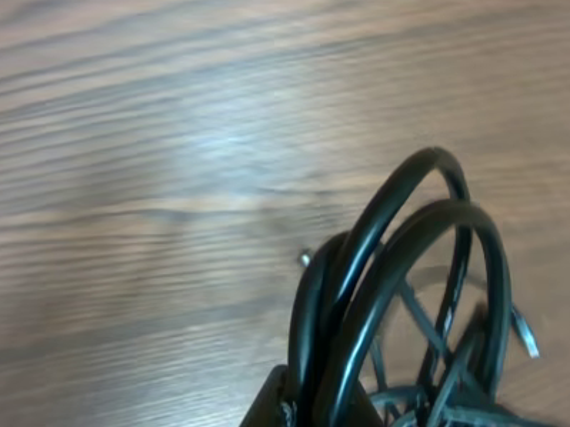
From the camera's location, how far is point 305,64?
0.31m

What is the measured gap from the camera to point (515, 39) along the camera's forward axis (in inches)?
13.86

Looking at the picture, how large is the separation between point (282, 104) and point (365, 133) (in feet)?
0.20

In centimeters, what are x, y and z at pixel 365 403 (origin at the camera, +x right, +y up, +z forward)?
(1.3, -3.1, 7.4)

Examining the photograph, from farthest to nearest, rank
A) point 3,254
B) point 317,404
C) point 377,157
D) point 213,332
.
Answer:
1. point 377,157
2. point 213,332
3. point 3,254
4. point 317,404

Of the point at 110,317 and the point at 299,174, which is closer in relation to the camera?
the point at 110,317

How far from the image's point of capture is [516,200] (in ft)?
1.17

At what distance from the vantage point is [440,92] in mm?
337

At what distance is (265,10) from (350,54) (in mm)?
63

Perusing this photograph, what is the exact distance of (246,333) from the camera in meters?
0.31

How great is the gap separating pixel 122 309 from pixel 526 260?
30.6 cm

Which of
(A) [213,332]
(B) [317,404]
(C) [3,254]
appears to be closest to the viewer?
(B) [317,404]

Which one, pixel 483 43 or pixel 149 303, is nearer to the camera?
pixel 149 303

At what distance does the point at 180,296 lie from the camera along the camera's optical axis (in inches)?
11.64

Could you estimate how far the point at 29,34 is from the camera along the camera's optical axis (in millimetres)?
271

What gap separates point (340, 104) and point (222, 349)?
0.594ft

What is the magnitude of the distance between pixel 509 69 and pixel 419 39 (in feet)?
0.27

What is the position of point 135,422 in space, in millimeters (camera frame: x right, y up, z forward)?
(-93, -130, 292)

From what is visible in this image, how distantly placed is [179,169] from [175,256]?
0.177ft

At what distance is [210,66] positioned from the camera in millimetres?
295

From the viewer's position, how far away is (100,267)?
0.28 meters

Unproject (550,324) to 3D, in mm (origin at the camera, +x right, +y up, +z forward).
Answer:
(225, -94, 373)

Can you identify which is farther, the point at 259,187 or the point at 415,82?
the point at 415,82
